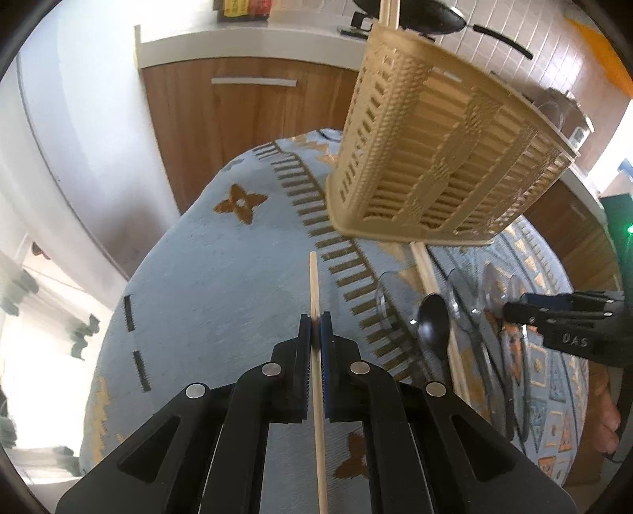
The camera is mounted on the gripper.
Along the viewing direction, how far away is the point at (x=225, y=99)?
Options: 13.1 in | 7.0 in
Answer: 13.1 in
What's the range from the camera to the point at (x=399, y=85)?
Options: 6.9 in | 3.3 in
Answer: 3.3 in
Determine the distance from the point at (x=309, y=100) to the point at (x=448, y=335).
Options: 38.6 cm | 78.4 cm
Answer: 38.6 cm
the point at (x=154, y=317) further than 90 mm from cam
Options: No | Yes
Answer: Yes
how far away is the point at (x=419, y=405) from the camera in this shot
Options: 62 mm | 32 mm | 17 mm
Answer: 62 mm
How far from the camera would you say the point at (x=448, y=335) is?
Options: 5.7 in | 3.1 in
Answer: 5.7 in
